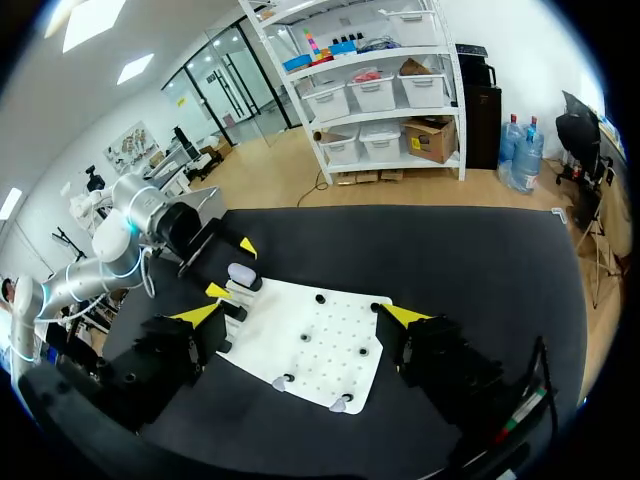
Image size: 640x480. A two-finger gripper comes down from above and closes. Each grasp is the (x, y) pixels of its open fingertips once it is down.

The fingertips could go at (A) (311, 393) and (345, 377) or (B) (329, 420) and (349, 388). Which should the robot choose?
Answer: B

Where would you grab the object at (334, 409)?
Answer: [[333, 426], [346, 381]]

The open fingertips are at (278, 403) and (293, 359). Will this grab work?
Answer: Yes

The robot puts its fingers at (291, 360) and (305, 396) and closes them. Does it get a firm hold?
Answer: No

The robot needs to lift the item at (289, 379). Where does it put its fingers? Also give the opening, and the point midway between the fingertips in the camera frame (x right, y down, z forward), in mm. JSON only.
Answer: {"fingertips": [[287, 362], [289, 403]], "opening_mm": 58, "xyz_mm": [-25, 188, 216]}

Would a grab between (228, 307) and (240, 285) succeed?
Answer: No

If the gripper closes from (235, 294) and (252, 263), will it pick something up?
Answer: Yes

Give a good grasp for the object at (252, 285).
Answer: [[241, 292], [253, 268]]

